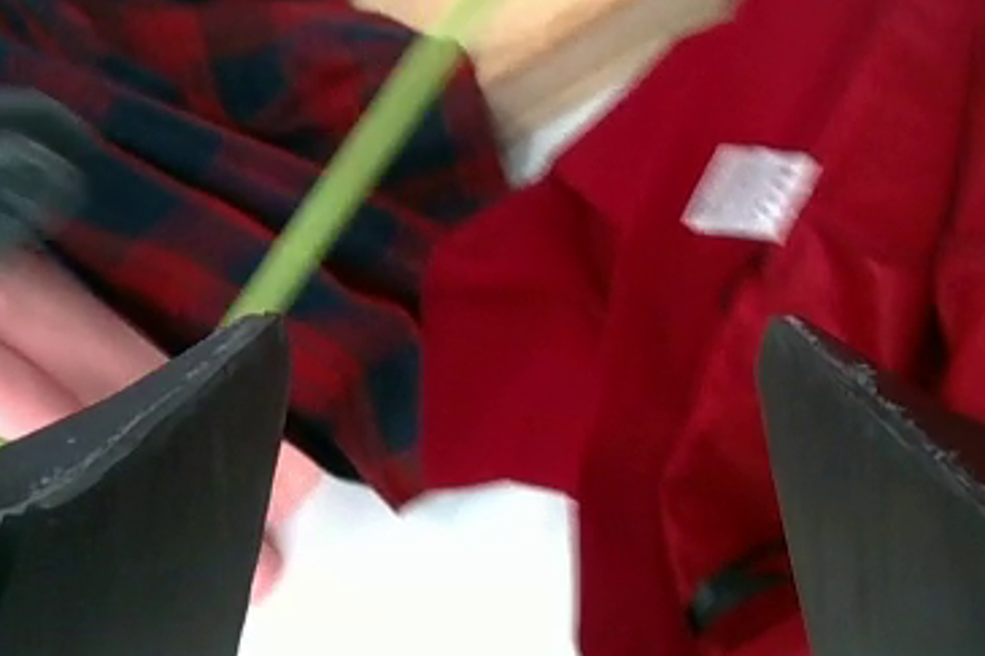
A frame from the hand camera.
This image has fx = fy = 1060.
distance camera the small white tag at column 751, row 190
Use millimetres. 322
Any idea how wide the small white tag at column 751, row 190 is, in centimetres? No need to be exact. 3
